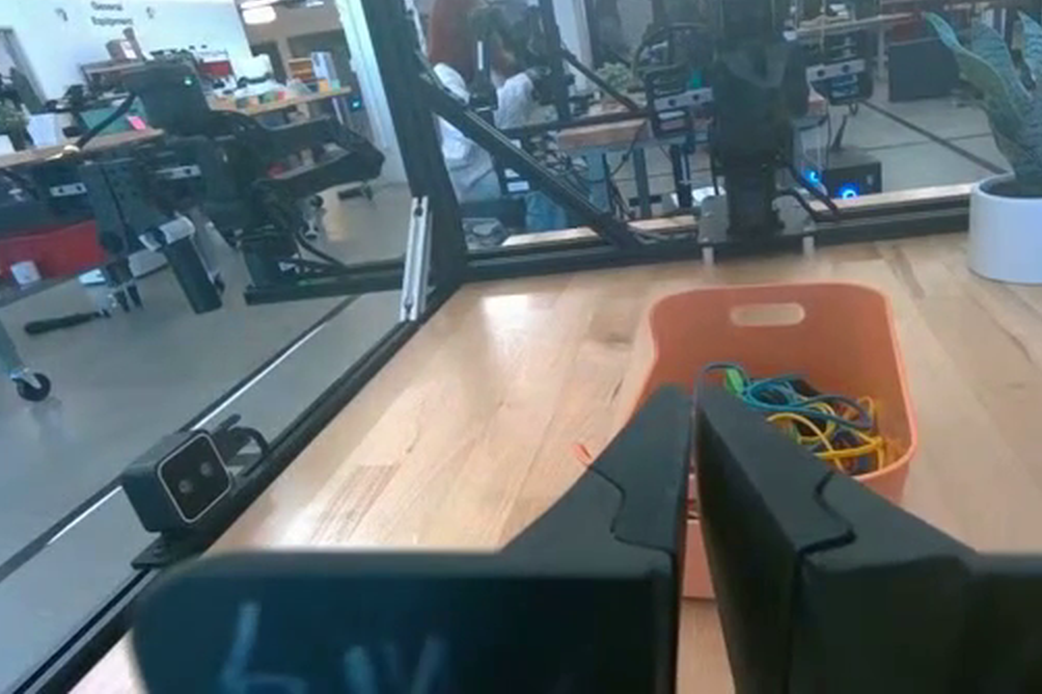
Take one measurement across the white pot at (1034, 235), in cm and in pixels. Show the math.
Physical size ≈ 7.3 cm
Opposite edges: (1035, 198), (1035, 283)
Apparent size = 283 − 198 = 85 px
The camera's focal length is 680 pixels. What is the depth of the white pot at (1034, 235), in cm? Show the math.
Distance = focal length × physical size / apparent size = 680 × 7.3 / 85 = 58.4 cm
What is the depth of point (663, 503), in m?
0.069
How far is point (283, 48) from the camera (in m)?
4.263
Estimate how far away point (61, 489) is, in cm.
220.8
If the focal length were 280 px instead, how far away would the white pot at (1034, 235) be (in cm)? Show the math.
Distance = focal length × physical size / apparent size = 280 × 7.3 / 85 = 24.0 cm
